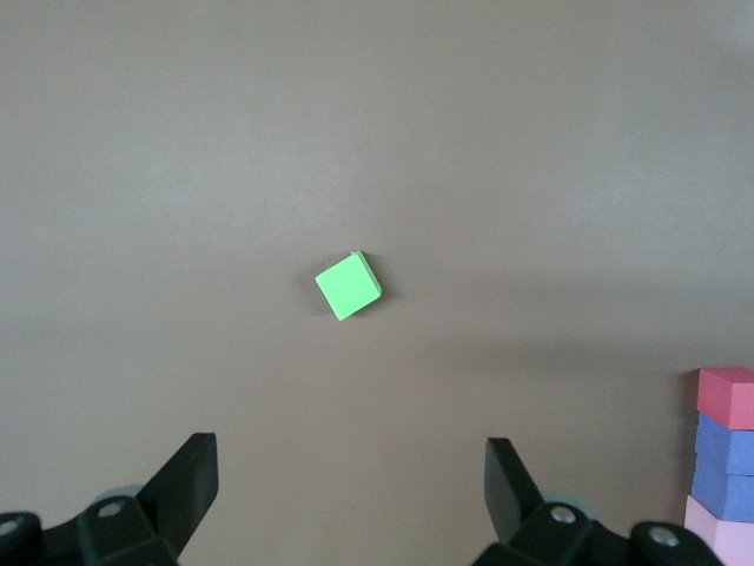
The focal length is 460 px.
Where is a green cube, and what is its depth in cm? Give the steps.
Location: (349, 285)
Endpoints: (327, 298), (372, 272)
Size in the image = √((372 − 327)² + (298 − 272)²) = 52 px
True size ≈ 6.3 cm
Depth = focal length × true size ÷ size in the image = 460 × 6.3 ÷ 52 = 55.7 cm
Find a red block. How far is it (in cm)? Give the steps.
Location: (726, 388)
Endpoints: (725, 368), (725, 426)
Size in the image = 426 − 368 = 58 px
True size ≈ 7.5 cm
Depth = focal length × true size ÷ size in the image = 460 × 7.5 ÷ 58 = 59.5 cm
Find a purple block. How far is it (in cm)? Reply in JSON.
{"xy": [726, 494], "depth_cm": 56.0}
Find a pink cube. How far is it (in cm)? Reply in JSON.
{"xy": [732, 539], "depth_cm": 57.0}
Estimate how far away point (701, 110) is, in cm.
56.4
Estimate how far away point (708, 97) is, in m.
0.562
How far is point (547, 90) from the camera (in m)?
0.568
